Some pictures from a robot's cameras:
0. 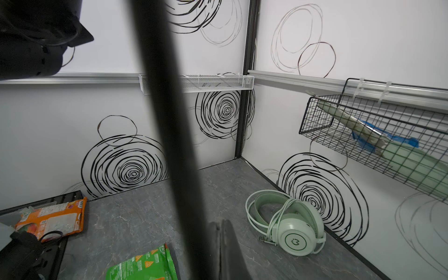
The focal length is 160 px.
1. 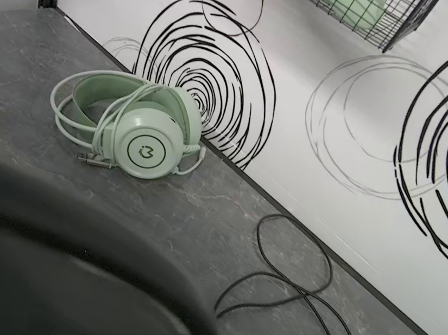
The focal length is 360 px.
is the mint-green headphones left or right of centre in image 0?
right

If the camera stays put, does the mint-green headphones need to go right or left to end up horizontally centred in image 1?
right

